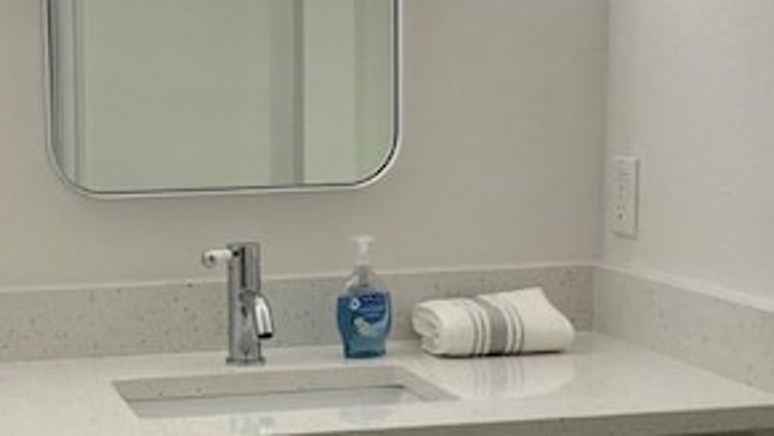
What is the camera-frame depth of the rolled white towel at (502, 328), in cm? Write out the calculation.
Edge pixels: (411, 328), (569, 320)
True span across the view ≈ 21.1 cm
Span in pixels = sqrt((569 - 411)^2 + (328 - 320)^2) = 158 px
Focal length ≈ 1860 px
Depth = focal length * true span / span in pixels = 1860 * 21.1 / 158 = 248.4 cm
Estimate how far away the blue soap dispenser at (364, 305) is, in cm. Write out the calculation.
Edge pixels: (359, 236), (367, 360)
True span across the view ≈ 16.6 cm
Span in pixels = sqrt((367 - 359)^2 + (360 - 236)^2) = 124 px
Depth = focal length * true span / span in pixels = 1860 * 16.6 / 124 = 249.0 cm
